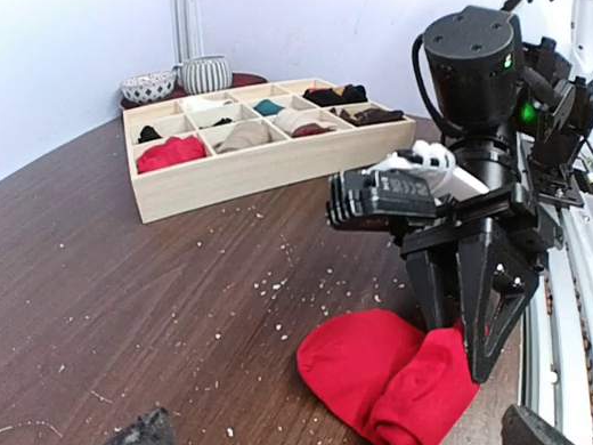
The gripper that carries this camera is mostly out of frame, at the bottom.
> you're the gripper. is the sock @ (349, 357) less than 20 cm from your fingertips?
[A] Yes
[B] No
[A] Yes
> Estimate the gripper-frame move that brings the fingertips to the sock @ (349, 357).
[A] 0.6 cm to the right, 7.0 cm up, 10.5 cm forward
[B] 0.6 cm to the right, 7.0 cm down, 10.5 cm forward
[B] 0.6 cm to the right, 7.0 cm down, 10.5 cm forward
